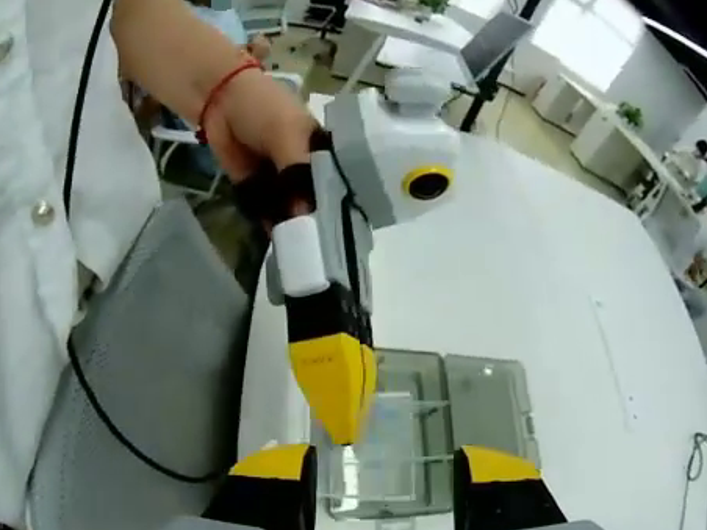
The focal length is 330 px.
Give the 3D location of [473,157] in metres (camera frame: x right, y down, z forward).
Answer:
(0.266, -0.252, 0.694)

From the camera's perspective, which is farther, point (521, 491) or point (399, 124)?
point (399, 124)

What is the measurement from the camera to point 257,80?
0.579 ft

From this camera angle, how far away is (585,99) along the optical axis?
10.634 ft

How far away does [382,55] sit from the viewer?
0.717 meters

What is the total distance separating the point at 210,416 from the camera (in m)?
0.256

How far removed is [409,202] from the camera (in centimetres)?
18.1

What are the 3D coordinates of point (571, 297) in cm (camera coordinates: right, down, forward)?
(38.2, 5.0, 48.9)

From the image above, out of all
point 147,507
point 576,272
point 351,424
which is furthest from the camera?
point 576,272

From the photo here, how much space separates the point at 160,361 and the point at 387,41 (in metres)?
0.995

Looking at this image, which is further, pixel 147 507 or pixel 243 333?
pixel 243 333

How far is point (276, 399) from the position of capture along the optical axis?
0.297 metres

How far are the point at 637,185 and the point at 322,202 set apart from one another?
455.7 cm

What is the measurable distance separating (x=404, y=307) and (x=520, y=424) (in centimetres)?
19.8

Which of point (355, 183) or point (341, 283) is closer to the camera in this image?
point (341, 283)

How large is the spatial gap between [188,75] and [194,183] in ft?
2.800

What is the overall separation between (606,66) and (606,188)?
2459 millimetres

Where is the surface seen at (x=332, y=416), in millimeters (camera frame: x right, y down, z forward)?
(-10, 62, 126)

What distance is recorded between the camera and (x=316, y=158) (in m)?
0.148

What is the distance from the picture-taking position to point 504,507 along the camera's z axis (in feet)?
0.187

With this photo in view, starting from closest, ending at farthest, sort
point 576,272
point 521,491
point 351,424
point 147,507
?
point 521,491, point 351,424, point 147,507, point 576,272

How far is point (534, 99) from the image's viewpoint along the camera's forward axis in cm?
387.7

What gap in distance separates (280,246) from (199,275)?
0.572ft
